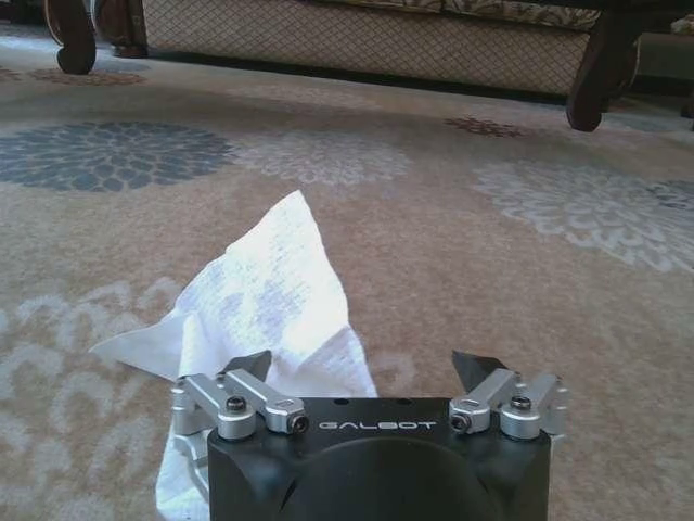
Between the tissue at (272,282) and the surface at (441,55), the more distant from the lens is the surface at (441,55).
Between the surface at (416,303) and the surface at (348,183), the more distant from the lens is the surface at (348,183).
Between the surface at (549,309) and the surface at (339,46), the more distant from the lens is the surface at (339,46).
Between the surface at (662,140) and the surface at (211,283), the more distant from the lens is the surface at (662,140).
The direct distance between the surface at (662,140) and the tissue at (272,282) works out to 1.416 metres.
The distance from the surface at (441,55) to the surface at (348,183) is 1.146 metres.
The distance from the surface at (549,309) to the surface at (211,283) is 0.315 metres.
